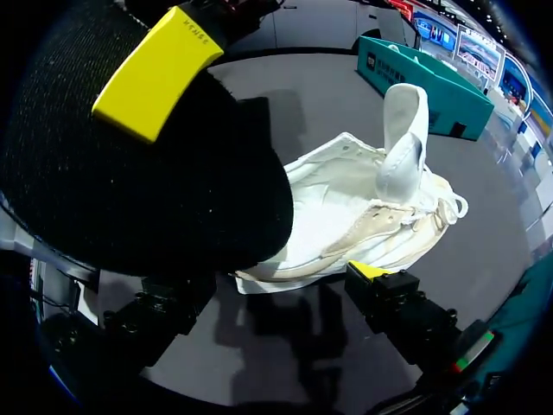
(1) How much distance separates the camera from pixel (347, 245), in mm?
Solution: 101 mm
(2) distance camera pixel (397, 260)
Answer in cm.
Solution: 13.4 cm
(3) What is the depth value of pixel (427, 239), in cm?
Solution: 13.7 cm
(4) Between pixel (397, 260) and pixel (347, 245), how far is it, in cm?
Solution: 8.0 cm
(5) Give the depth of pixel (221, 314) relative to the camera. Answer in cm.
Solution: 16.4 cm
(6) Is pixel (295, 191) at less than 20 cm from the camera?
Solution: yes
